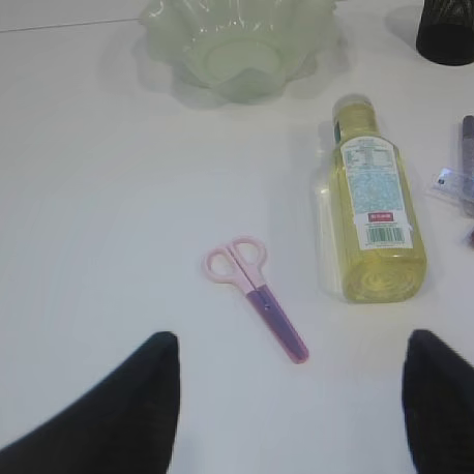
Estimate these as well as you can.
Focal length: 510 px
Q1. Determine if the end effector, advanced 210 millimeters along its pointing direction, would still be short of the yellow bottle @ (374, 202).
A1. yep

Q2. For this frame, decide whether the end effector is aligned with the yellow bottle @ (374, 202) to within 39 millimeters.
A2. nope

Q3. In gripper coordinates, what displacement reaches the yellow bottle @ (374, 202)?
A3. right by 65 millimeters; down by 45 millimeters; forward by 267 millimeters

